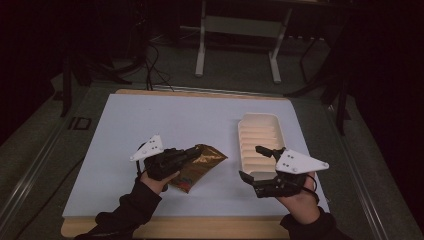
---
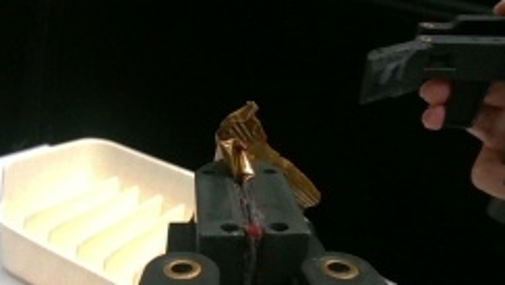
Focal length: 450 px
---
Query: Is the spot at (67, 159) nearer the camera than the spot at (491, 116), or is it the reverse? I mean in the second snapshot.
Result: spot at (491, 116)
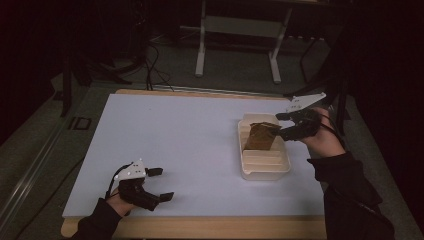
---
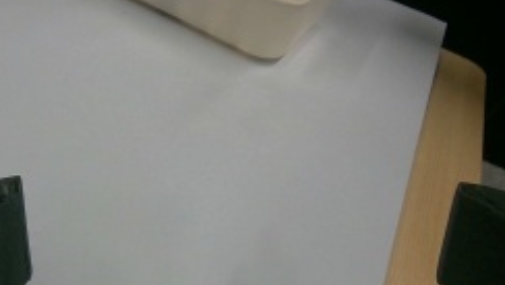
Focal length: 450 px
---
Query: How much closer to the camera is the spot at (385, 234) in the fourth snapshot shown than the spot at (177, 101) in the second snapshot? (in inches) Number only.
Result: 35
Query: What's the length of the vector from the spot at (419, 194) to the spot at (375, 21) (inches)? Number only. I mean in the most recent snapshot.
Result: 9
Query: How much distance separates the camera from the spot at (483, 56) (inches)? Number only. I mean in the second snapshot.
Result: 10
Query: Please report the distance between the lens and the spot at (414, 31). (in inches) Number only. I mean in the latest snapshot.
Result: 19
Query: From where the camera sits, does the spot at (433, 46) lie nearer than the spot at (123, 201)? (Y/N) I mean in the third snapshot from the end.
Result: Y
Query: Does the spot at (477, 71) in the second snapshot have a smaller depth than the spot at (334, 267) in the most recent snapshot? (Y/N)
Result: N
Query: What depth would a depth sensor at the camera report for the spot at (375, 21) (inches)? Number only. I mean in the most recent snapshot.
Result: 19
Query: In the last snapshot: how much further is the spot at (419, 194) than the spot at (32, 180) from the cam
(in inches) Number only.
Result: 5
